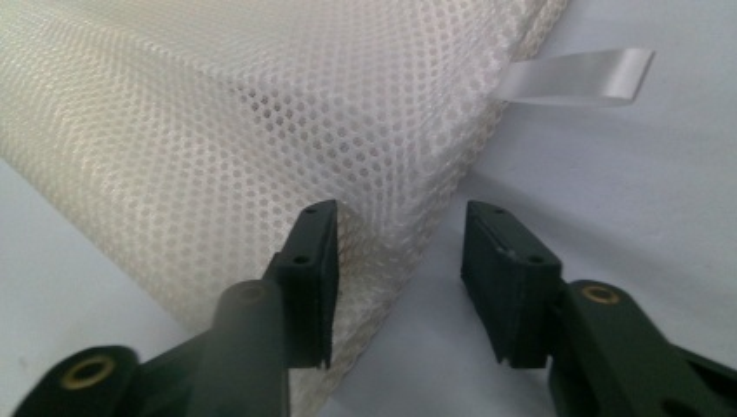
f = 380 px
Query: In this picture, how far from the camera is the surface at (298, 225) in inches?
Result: 3.4
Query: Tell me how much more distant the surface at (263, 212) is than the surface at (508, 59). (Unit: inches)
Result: 0.9
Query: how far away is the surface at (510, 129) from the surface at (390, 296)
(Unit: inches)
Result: 3.0
